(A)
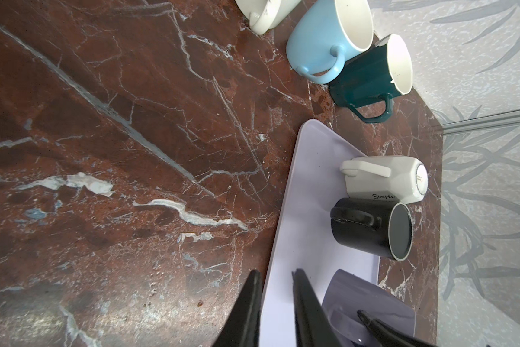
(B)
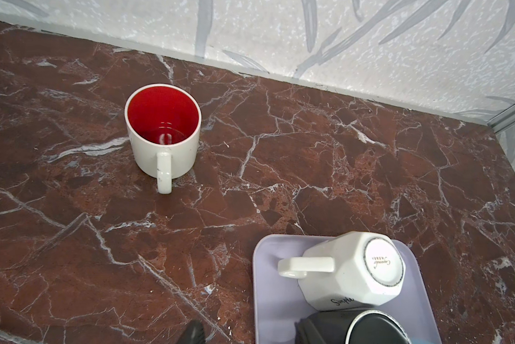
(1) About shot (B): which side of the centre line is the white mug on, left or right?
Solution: left
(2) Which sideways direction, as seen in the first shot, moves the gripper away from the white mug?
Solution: left
